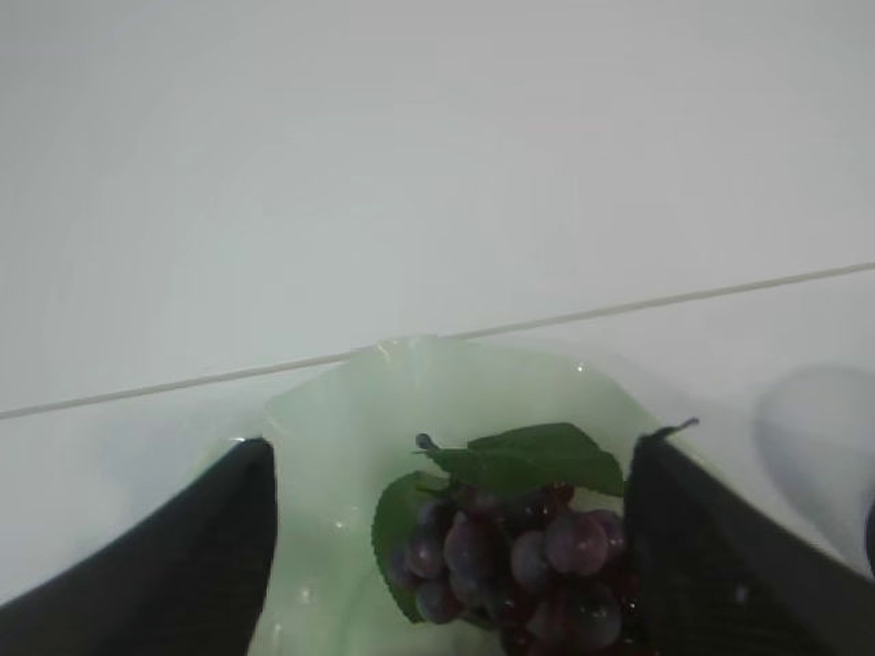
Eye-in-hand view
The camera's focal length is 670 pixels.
Q: In the gripper's camera frame: up or down to point at the grape at x=439, y=607?
A: down
Q: side-to-side offset of the grape at x=439, y=607 from fingertips
Use centimetres. Leave out the unit. Count right as positive.
A: -0.2
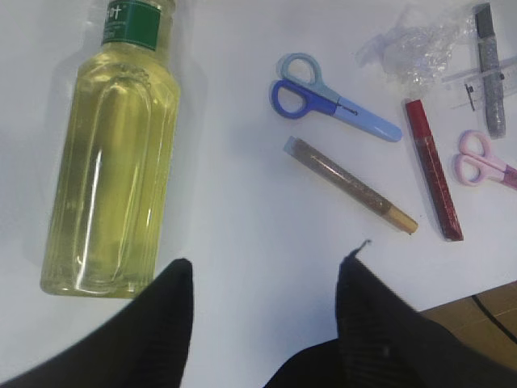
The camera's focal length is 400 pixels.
Q: In the gripper's camera frame: up or down to point at the blue scissors at x=318, y=97?
A: up
Q: side-to-side offset of the gold pen at x=308, y=155 from fingertips
Use centimetres. Leave out the unit. Count right as positive.
A: 3.5
